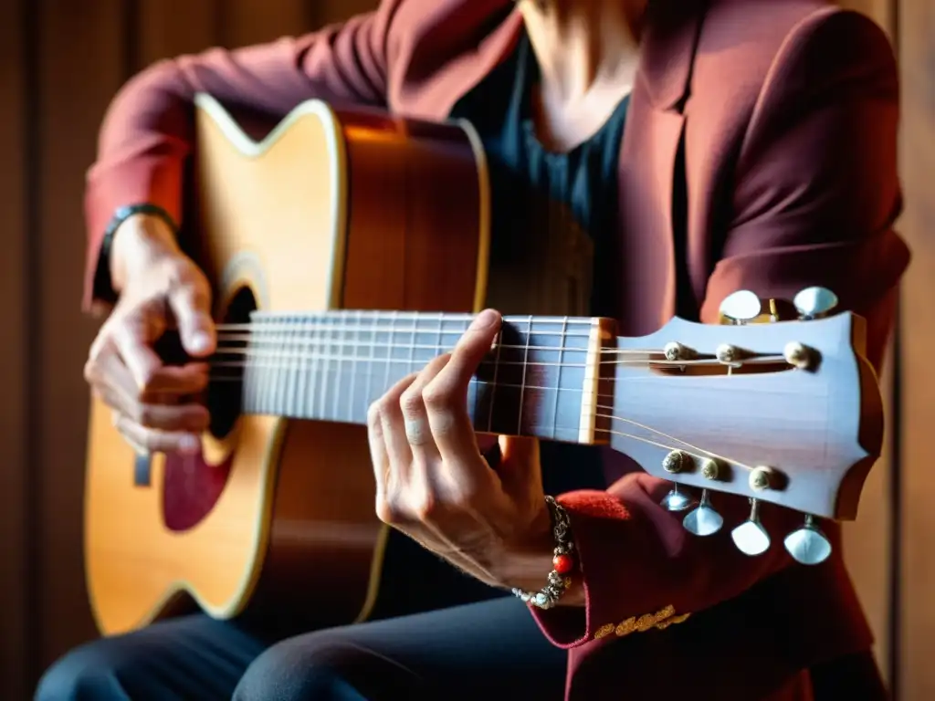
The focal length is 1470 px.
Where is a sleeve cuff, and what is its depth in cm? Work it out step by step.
Position in the image: (609, 575)
Endpoints: (605, 636), (611, 495)
Size in pixels = sqrt((611 - 605)^2 + (636 - 495)^2) = 141 px
True size ≈ 11.1 cm
Distance from the camera = focal length * true size / size in pixels = 1470 * 11.1 / 141 = 115.7 cm
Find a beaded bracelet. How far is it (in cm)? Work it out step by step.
Position in the image: (557, 560)
Endpoints: (545, 608), (562, 507)
Size in pixels = sqrt((562 - 545)^2 + (608 - 507)^2) = 102 px
True size ≈ 8.0 cm
Distance from the camera = focal length * true size / size in pixels = 1470 * 8.0 / 102 = 115.3 cm
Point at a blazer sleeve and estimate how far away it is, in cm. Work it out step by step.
Position in the image: (767, 254)
Endpoints: (626, 632), (879, 29)
Size in pixels = sqrt((879 - 626)^2 + (632 - 29)^2) = 654 px
True size ≈ 53.5 cm
Distance from the camera = focal length * true size / size in pixels = 1470 * 53.5 / 654 = 120.3 cm
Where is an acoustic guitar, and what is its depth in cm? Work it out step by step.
Position in the image: (399, 297)
Endpoints: (96, 402), (870, 375)
Size in pixels = sqrt((870 - 96)^2 + (402 - 375)^2) = 774 px
True size ≈ 73.6 cm
Distance from the camera = focal length * true size / size in pixels = 1470 * 73.6 / 774 = 139.8 cm
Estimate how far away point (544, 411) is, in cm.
111.8
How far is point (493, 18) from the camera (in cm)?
155.1
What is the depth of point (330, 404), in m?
1.328
